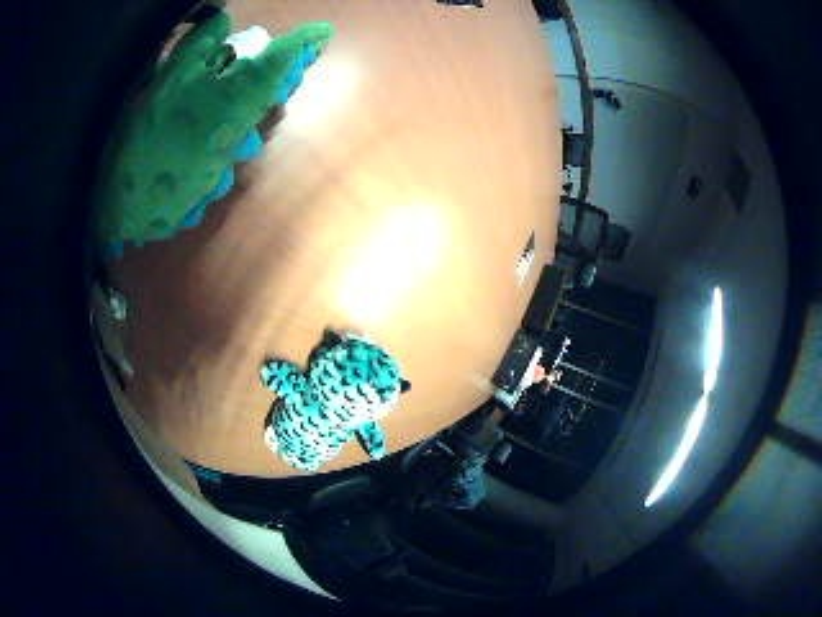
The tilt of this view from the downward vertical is 52 degrees.
